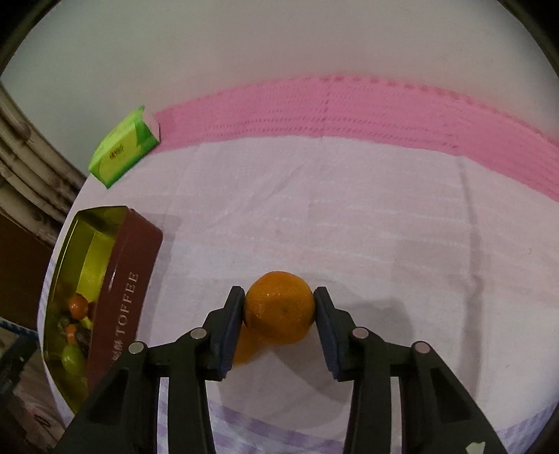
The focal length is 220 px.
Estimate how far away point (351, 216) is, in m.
0.151
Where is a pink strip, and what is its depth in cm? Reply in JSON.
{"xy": [349, 112], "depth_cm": 20.1}
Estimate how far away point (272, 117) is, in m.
0.229
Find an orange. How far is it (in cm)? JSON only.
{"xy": [280, 307], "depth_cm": 9.6}
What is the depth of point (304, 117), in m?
0.215
